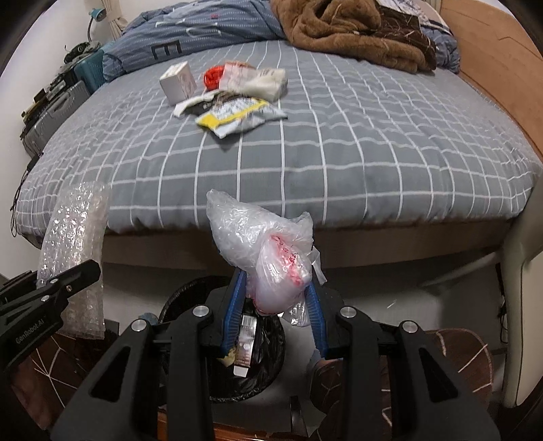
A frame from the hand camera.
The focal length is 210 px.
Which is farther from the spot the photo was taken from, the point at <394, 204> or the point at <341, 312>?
My answer is the point at <394, 204>.
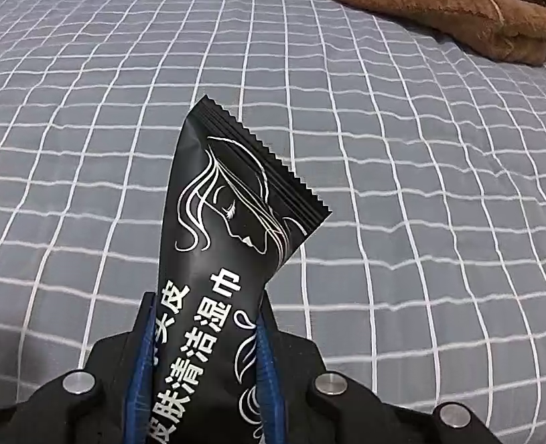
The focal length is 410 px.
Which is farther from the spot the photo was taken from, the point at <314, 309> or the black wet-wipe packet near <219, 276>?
My answer is the point at <314, 309>.
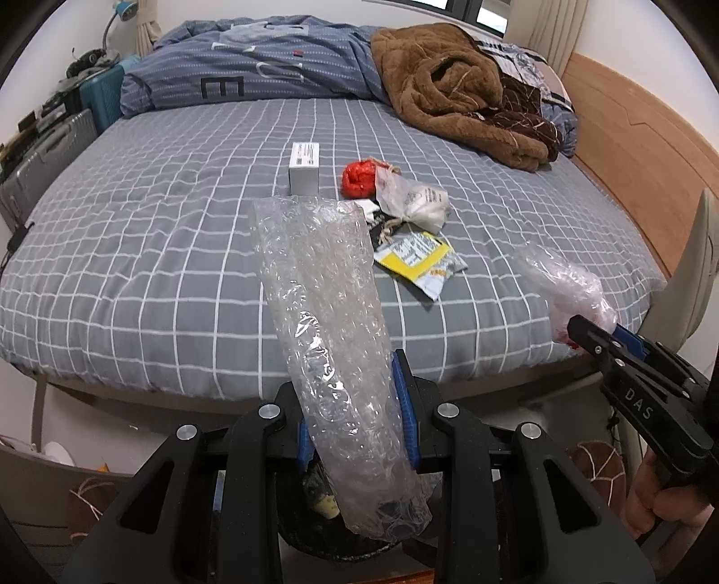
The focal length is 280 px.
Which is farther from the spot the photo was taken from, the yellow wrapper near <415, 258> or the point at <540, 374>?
My answer is the point at <540, 374>.
